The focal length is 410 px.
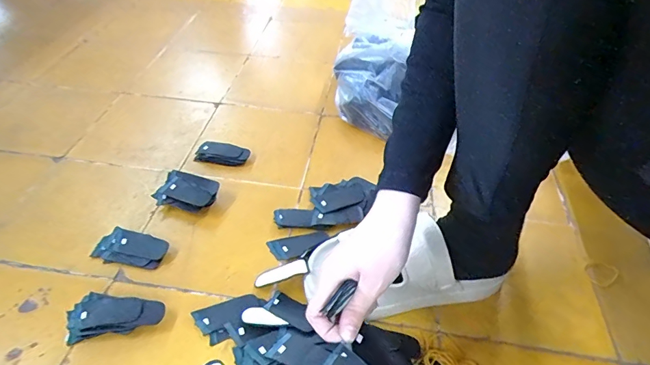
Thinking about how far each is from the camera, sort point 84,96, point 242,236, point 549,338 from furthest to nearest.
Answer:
1. point 84,96
2. point 242,236
3. point 549,338

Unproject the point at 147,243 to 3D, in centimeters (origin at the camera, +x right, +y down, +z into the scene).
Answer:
(-23.3, 8.0, 54.0)

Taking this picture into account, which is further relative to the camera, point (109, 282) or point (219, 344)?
point (109, 282)

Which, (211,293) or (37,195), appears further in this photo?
(37,195)

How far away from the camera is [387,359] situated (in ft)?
1.451

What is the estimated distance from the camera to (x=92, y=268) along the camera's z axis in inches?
20.54

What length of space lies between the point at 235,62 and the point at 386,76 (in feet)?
1.142

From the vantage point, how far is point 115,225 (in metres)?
0.571

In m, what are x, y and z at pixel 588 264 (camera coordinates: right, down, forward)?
(0.353, 0.109, 0.551)

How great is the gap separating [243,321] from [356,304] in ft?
0.576

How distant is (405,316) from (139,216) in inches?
15.42

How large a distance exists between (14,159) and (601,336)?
87.3cm

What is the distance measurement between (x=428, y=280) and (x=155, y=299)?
1.038 feet

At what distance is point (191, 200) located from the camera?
591mm

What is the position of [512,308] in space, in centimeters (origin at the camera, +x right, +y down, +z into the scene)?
(23.1, 15.6, 50.7)

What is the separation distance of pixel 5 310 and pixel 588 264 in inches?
28.52

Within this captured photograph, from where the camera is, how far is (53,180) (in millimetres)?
623

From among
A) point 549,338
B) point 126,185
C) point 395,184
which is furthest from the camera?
point 126,185

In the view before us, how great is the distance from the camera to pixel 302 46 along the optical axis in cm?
99.1

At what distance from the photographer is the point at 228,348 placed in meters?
0.453

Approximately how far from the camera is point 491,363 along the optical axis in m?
0.452

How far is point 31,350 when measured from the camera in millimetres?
445

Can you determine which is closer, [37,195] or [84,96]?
[37,195]
